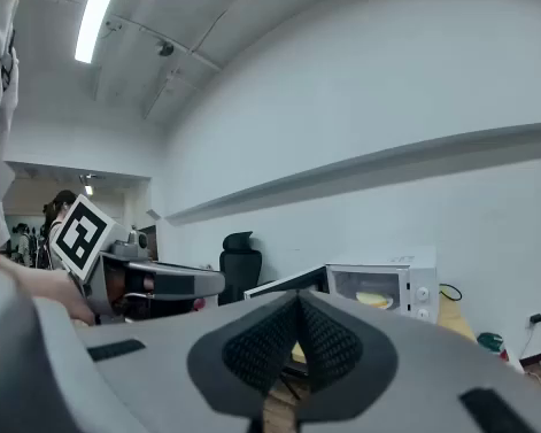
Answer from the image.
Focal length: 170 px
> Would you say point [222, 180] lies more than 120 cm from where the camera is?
Yep
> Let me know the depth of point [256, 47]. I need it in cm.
About 144 cm
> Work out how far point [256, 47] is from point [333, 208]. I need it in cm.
About 193 cm
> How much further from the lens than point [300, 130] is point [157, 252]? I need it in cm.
About 183 cm
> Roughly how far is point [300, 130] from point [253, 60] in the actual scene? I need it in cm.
About 121 cm
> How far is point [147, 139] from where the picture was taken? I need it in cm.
About 277 cm
